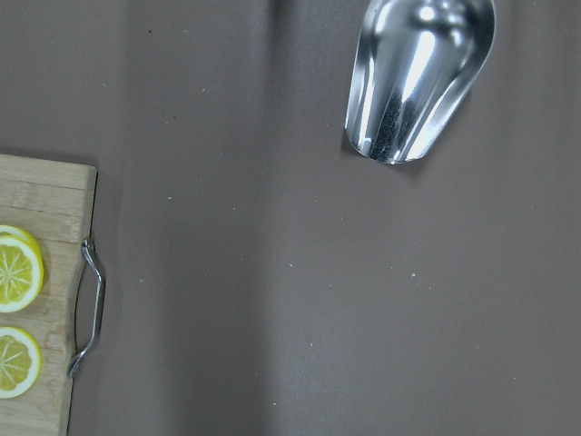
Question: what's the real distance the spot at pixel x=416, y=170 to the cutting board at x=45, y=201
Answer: about 30.8 cm

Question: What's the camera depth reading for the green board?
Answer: not in frame

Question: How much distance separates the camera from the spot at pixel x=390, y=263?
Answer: about 35.5 cm

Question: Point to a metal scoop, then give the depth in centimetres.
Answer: x=417, y=81, 32.9 cm

